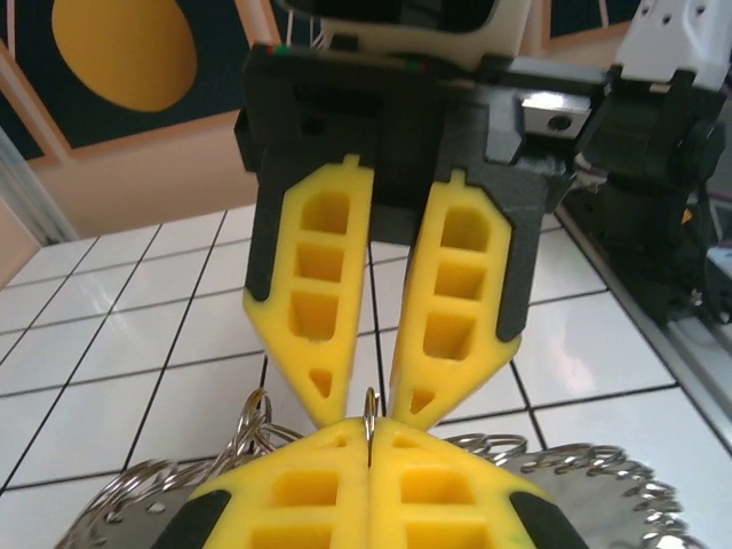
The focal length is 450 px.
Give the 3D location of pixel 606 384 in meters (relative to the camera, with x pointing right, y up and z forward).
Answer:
(0.168, -0.074, 0.310)

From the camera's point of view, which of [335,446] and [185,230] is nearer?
[335,446]

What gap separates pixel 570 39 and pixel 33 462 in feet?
2.474

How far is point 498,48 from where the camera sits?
0.115m

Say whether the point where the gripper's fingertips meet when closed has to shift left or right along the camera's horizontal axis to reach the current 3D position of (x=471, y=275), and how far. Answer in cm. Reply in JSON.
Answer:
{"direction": "right", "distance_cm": 2.4}

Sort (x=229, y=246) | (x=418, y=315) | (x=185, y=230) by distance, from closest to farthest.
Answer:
(x=418, y=315) < (x=229, y=246) < (x=185, y=230)

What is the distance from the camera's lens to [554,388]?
31.6cm

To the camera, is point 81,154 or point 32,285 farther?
point 81,154

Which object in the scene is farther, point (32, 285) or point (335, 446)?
point (32, 285)

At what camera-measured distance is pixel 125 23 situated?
22.70 inches

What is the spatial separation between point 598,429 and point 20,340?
0.572m

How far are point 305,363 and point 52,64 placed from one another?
0.715 meters

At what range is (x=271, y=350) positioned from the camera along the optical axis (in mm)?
101

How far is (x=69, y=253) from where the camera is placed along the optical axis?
645mm

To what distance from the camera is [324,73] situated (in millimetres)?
113

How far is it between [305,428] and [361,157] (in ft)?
0.876

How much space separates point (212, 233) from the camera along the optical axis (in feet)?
1.968

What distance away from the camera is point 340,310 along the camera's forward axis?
0.102 metres

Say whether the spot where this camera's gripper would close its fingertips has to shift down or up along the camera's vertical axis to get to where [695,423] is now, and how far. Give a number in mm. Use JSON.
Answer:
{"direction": "down", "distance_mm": 56}

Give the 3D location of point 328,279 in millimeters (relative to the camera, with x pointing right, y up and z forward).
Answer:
(-9, -1, 112)

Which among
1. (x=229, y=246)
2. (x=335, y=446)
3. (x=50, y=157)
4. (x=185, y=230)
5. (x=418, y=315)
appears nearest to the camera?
(x=335, y=446)

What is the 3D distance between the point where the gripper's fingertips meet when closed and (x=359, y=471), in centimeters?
2.5

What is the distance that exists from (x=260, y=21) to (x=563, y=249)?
0.470 meters

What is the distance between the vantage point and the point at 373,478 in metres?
0.068

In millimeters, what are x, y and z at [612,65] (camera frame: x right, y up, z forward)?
(183, 155, 329)

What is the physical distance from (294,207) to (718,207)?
470mm

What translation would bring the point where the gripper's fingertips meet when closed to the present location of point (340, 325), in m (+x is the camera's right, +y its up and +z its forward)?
(-0.007, 0.023, 0.008)
